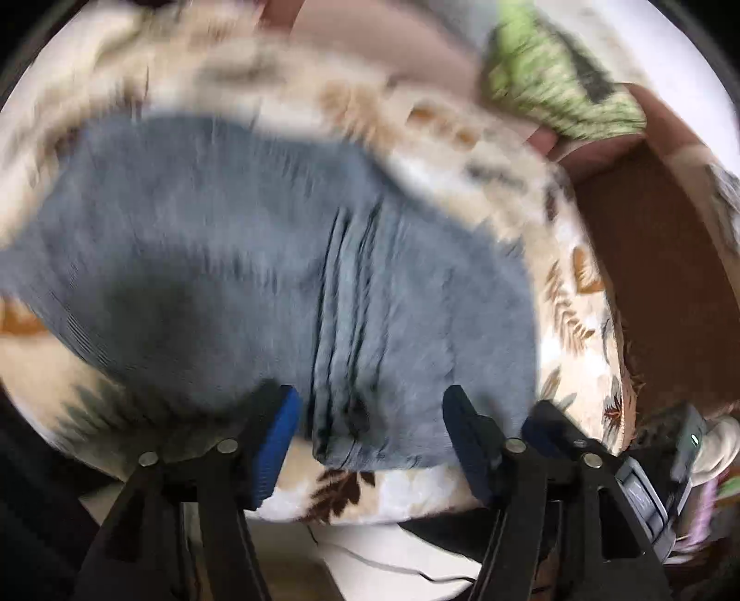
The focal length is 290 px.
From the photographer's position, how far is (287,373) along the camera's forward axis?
132 mm

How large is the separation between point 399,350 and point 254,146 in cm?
16.7

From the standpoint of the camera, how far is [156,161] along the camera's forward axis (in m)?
0.114

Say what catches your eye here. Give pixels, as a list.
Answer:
- green patterned cloth (555, 78)

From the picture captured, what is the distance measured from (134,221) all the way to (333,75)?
1.174ft

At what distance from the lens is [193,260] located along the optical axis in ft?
0.399

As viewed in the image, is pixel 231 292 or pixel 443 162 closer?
pixel 231 292

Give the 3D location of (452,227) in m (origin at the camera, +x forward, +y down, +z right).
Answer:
(0.236, -0.079, 0.075)

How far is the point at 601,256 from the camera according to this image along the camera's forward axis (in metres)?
0.522

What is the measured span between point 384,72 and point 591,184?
2.187 feet

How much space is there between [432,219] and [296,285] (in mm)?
137

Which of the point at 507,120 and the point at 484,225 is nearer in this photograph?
the point at 484,225

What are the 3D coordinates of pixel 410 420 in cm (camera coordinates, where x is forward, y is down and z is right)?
(14.8, 5.7, 2.3)

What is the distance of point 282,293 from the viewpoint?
0.145 metres

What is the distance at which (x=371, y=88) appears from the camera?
0.318 metres

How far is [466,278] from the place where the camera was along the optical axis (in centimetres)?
22.0

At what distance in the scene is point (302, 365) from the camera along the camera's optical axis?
0.452 ft

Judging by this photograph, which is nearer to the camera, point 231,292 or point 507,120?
point 231,292
